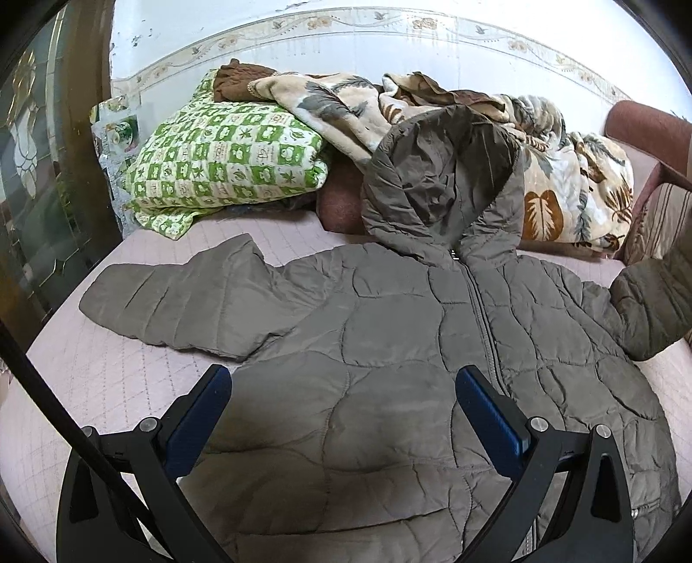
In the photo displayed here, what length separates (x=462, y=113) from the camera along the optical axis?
0.31 m

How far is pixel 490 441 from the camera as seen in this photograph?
0.07 meters

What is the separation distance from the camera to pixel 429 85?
0.45 meters

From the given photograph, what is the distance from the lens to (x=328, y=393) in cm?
20.6

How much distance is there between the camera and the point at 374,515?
12.5 cm

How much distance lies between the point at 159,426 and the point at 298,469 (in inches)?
4.98

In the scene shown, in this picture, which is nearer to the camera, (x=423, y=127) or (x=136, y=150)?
(x=423, y=127)

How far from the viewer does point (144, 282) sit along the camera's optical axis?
1.136 feet

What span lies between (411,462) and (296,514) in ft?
0.29

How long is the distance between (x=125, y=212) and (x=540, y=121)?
1.30 metres

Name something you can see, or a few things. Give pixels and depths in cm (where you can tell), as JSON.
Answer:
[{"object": "grey-brown quilted hooded jacket", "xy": [389, 347], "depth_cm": 24.8}, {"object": "pink quilted bed", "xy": [95, 381]}, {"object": "green checked quilt", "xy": [225, 165], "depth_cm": 40.9}, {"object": "glass door", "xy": [39, 173]}, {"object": "leaf-patterned blanket", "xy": [562, 186], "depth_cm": 39.8}]

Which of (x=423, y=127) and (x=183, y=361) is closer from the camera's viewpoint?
(x=183, y=361)

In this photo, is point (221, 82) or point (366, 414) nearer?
point (366, 414)

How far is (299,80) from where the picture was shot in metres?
0.39

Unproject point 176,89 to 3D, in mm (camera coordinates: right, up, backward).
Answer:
(-592, 700, -594)

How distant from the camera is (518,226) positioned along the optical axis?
37.7 cm

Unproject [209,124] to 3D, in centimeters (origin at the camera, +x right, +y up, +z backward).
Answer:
(-27.2, 33.1, -41.0)

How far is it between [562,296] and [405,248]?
0.26 metres
